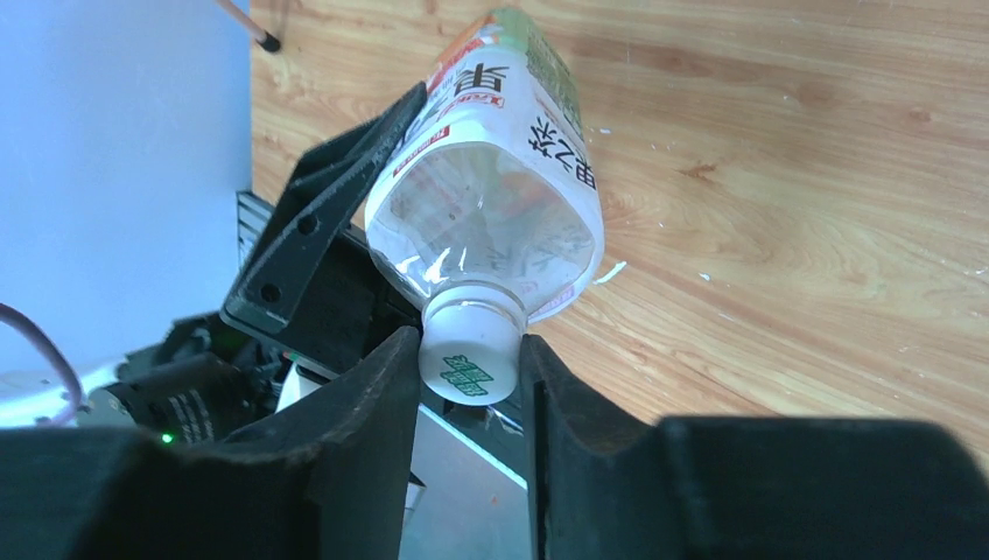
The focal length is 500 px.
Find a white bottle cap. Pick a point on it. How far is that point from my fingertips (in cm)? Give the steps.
Where the fingertips would meet: at (469, 337), depth ≈ 14.9 cm
White bottle cap: at (470, 350), depth ≈ 14.1 cm
Forward = object depth - fingertip depth = 14.1 - 14.9 = -0.8 cm
Right of the fingertips ≈ 0.1 cm
Down from the fingertips ≈ 0.3 cm
Total distance = √(forward² + right² + down²) = √((-0.8)² + 0.1² + 0.3²) = 0.9 cm
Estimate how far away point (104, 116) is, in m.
0.580
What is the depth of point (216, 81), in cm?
65.0
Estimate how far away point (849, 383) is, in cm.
30.1
